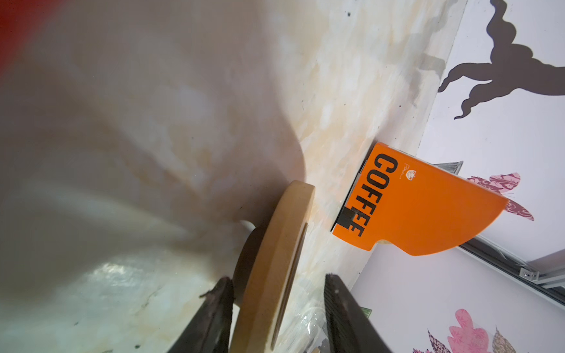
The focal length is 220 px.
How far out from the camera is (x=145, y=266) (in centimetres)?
8.5

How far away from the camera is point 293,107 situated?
4.35 inches

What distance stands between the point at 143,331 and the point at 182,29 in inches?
4.58

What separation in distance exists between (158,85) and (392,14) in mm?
163

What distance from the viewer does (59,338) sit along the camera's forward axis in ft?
0.235

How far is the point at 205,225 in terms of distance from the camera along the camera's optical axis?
0.100 meters

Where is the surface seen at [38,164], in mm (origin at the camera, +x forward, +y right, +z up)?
(49, -57, 3)

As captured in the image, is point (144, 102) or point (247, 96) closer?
point (144, 102)

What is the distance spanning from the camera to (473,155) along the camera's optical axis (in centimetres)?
55.2

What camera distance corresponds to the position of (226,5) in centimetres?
6.4

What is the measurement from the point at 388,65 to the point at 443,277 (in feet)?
2.864

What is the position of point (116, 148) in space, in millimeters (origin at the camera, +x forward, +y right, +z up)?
(59, -46, 7)

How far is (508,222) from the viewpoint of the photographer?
0.657m

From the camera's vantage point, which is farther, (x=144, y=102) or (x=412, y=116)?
(x=412, y=116)

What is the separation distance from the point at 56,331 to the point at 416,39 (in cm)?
29.4

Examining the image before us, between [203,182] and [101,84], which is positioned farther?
[203,182]

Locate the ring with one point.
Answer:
(283, 250)

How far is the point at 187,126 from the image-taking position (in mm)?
72
